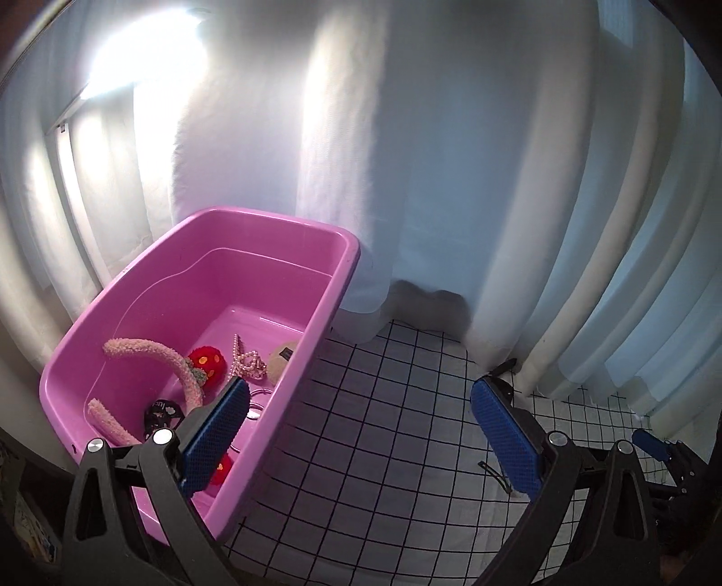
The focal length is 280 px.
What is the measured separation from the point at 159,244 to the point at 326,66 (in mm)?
281

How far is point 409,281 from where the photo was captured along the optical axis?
430 millimetres

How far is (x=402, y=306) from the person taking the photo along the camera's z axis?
0.465 m

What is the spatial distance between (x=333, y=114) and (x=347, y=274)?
16.5 centimetres

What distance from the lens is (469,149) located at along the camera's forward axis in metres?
0.285

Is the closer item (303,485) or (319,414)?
(303,485)

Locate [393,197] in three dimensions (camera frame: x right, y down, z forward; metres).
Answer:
(0.034, -0.113, 0.285)

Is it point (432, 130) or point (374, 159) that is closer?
point (374, 159)

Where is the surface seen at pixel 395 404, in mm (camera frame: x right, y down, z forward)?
(49, 146, 373)

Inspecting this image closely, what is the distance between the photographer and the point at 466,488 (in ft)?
0.938

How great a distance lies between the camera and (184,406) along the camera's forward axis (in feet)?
1.021

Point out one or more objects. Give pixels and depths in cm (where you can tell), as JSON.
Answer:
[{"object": "pearl hair clip", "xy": [244, 361], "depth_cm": 35.9}, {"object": "round beige puff", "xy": [281, 356], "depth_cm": 35.4}, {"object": "fuzzy pink headband", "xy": [158, 356], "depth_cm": 26.7}, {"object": "glossy pink plastic tub", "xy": [190, 316], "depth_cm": 35.9}, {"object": "bright strip lamp", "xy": [136, 59]}]

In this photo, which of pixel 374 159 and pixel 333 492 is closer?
pixel 374 159

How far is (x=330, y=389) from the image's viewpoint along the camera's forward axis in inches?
14.86

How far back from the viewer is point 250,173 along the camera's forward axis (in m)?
0.352

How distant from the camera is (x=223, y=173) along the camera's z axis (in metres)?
0.323

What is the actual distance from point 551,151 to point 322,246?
0.284 metres

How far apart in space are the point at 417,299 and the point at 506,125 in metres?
0.300
